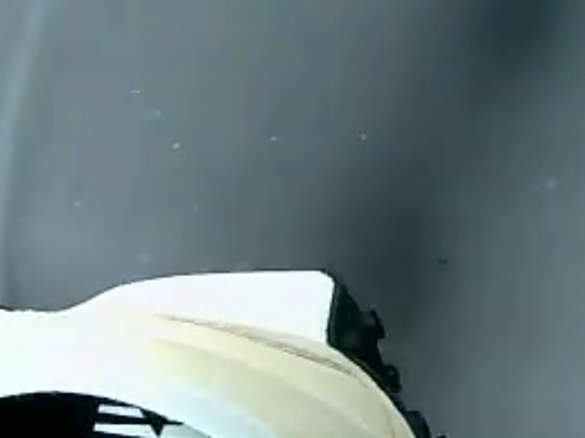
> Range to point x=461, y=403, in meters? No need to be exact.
0.18 meters
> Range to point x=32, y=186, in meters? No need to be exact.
0.21 meters
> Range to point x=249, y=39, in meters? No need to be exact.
0.19 meters
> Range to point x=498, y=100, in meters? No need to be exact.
0.17 meters
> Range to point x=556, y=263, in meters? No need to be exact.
0.17 meters
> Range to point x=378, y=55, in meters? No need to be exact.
0.18 meters
